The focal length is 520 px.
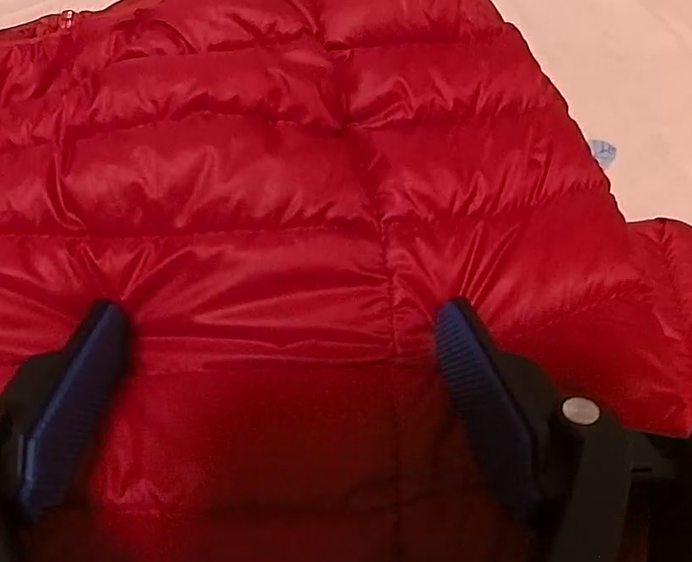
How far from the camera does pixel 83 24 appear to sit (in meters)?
0.145

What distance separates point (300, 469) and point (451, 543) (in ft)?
0.114

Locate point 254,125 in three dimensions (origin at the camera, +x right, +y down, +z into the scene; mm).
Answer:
(-23, -39, 124)

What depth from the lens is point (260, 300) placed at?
0.112m

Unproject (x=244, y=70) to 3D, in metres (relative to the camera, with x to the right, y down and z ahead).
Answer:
(-0.027, -0.057, 0.131)

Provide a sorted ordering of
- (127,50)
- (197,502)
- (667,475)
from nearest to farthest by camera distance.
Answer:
(667,475), (197,502), (127,50)

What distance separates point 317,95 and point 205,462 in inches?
3.76

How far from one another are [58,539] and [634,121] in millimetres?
259

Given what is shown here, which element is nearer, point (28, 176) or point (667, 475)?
point (667, 475)

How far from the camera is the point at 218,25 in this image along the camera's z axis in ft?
0.458

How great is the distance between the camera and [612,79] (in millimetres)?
222

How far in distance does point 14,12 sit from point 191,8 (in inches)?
10.27

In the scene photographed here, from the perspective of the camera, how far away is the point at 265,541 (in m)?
0.093

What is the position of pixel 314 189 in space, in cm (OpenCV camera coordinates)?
(-0.7, -2.1, 12.0)

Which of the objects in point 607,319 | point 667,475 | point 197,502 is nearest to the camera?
point 667,475

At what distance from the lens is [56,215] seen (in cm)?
11.2

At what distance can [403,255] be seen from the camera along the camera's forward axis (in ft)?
0.391

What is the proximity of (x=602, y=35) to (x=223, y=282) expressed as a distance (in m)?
0.251

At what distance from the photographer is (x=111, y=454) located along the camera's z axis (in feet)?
0.315

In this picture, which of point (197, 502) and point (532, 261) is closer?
point (197, 502)

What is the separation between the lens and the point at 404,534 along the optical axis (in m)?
0.096

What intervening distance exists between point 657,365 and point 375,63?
11.3 centimetres

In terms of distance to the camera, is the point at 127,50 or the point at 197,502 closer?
the point at 197,502
